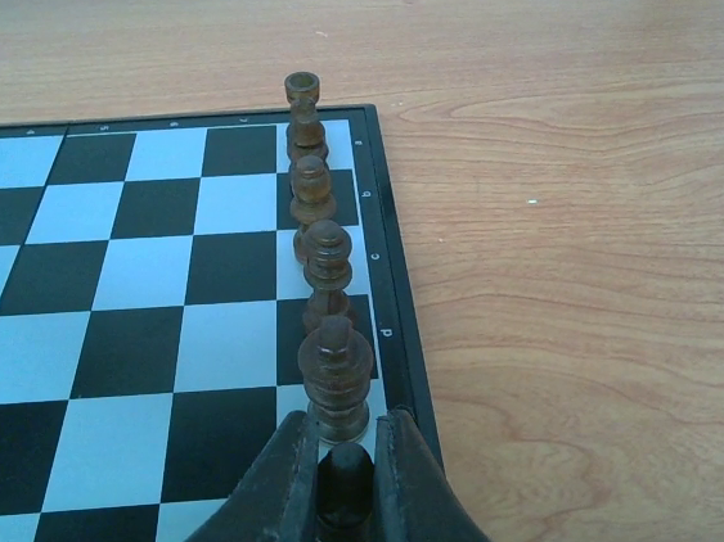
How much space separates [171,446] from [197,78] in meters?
0.209

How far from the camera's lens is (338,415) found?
11.9 centimetres

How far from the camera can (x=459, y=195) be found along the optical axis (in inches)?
8.98

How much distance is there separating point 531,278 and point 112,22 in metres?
0.296

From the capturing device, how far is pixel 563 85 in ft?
0.915

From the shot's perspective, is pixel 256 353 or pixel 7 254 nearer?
pixel 256 353

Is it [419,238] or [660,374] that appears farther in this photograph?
[419,238]

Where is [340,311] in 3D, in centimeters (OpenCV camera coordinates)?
(-0.7, 1.2, 15.5)

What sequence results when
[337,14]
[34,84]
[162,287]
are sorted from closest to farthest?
[162,287] < [34,84] < [337,14]

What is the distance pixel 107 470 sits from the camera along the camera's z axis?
138 mm

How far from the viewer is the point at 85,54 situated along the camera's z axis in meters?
0.287

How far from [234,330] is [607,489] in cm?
12.7

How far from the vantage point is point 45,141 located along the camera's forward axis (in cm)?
21.8

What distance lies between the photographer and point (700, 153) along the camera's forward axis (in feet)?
0.815

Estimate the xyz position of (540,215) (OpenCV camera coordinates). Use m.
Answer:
(0.078, -0.024, 0.222)

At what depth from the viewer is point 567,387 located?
0.176m

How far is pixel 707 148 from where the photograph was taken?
0.823 feet

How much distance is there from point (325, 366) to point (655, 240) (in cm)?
17.5

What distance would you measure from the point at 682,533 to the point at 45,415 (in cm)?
19.1

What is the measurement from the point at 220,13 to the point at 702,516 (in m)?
0.348

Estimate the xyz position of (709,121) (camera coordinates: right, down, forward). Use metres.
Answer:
(0.179, -0.077, 0.263)

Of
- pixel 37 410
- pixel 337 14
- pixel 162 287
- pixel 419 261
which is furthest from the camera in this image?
pixel 337 14
